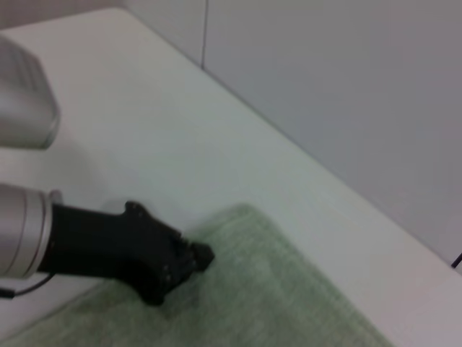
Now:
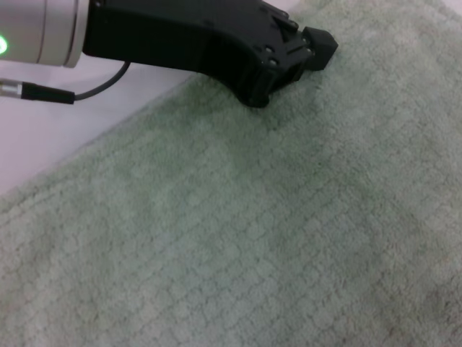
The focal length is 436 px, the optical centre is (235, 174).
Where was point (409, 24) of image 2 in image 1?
[265, 255]
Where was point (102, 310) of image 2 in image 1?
out of view
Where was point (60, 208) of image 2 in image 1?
out of view
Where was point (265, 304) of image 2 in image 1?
out of view
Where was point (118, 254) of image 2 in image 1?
out of view
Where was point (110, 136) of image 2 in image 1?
[31, 330]
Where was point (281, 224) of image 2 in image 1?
out of view
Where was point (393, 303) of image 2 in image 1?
out of view
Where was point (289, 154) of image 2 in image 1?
out of view
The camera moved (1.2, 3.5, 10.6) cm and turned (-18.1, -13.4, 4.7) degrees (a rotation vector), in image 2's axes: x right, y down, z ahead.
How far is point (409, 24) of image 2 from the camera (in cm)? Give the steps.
Match in image 1: (265, 255)
Lens distortion: small
With the camera's turn undone = (265, 255) rotated by (18.1, 13.4, -4.7) degrees = (372, 109)
Disparity in y = 109 − 24 = 85 px
Pixels from centre = 109 − 174 = -65 px
Depth = (focal length × move down − pixels from centre × move ahead) / disparity = (436 × 3.5 − (-65) × 10.6) / 85 = (1526 − (-689)) / 85 = 2215 / 85 = 26.1 cm
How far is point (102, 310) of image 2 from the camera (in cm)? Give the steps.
Match in image 1: out of view, so can't triangulate
Estimated depth ≈ 21.6 cm
